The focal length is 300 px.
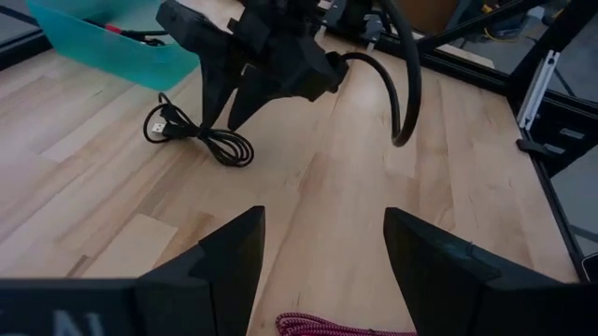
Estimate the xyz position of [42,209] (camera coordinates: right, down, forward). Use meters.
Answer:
(-0.226, 0.033, 0.262)

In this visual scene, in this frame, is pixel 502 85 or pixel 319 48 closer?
pixel 319 48

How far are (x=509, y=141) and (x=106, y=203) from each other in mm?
604

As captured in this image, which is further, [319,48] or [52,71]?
[52,71]

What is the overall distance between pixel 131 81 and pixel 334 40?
0.409 meters

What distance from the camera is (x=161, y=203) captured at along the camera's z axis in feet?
0.959

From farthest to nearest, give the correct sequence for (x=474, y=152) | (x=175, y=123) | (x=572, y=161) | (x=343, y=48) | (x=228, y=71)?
(x=572, y=161), (x=343, y=48), (x=474, y=152), (x=175, y=123), (x=228, y=71)

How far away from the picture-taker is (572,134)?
64.8 cm

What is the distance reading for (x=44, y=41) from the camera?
15.70 inches

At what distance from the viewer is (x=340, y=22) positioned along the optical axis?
25.43 inches

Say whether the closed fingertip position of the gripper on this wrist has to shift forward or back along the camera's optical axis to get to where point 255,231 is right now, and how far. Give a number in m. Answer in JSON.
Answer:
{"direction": "back", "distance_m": 0.020}

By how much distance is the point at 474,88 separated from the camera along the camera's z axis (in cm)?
63.9

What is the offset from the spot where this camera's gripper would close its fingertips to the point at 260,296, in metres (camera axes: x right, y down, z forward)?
(-0.045, 0.087, 0.146)

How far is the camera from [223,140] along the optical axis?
0.342 meters

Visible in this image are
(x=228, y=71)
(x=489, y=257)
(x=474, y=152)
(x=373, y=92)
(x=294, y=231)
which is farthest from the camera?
(x=373, y=92)

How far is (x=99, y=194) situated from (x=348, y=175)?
26.6 cm

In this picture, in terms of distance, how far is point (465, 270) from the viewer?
63mm

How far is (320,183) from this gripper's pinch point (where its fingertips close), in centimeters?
24.9

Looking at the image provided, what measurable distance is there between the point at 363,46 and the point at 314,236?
1.611 ft

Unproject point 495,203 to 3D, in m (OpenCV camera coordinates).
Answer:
(0.263, 0.044, 0.405)

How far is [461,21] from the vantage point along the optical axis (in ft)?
6.847

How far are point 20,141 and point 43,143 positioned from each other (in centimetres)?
1.9

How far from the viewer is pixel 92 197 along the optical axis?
0.280 m

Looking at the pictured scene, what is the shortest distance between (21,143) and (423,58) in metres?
0.678

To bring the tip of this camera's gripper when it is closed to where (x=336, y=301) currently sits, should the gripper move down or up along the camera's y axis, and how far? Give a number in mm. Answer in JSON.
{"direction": "down", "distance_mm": 97}

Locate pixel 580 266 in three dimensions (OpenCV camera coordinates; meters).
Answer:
(0.330, 0.112, 0.354)

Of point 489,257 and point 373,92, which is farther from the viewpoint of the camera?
point 373,92
